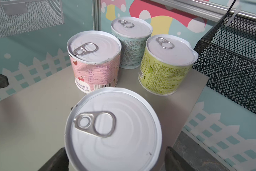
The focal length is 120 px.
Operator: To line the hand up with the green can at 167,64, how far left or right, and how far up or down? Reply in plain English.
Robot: Adjust 69 mm to the right and 44 mm up.
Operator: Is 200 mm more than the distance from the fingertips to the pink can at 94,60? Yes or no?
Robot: yes
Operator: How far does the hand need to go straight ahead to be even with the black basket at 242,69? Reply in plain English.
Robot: About 126 mm along the axis.
